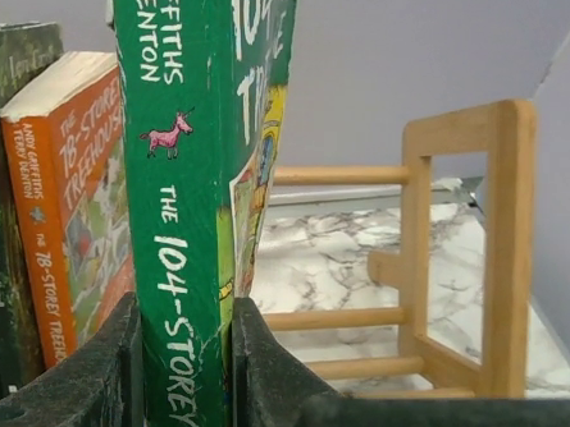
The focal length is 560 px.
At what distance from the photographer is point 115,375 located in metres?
0.09

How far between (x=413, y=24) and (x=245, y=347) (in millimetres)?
462

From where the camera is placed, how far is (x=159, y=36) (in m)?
0.10

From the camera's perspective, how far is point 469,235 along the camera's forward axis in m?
0.62

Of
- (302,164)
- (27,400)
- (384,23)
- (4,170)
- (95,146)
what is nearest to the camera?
(27,400)

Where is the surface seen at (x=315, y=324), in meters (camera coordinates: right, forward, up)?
(0.024, 0.460, -0.091)

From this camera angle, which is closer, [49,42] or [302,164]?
[49,42]

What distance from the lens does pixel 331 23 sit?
483 mm

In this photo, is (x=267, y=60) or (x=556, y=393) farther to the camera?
(x=556, y=393)

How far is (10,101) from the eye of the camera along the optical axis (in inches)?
10.33

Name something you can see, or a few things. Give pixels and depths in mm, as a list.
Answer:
- green book (181, 119): 107 mm
- shelf (507, 247): 348 mm

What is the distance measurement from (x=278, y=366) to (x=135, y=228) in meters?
0.04

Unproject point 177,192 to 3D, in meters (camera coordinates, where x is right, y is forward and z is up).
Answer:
(-0.022, 0.111, 0.004)

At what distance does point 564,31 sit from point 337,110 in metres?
0.22

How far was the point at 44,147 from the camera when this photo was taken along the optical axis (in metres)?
0.26

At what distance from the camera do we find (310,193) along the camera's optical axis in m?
0.62

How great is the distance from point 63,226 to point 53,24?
0.14 metres

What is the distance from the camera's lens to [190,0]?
10.1 cm
